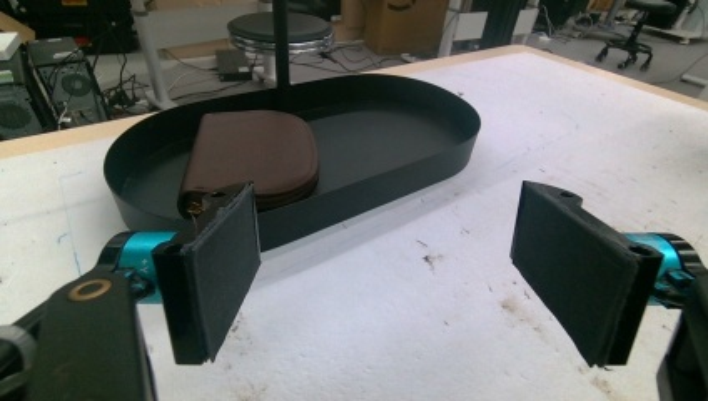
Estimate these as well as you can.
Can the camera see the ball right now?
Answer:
Nope
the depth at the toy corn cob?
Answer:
This photo doesn't show any toy corn cob.
what is distance of the pouch to the camera
Answer:
0.24 metres
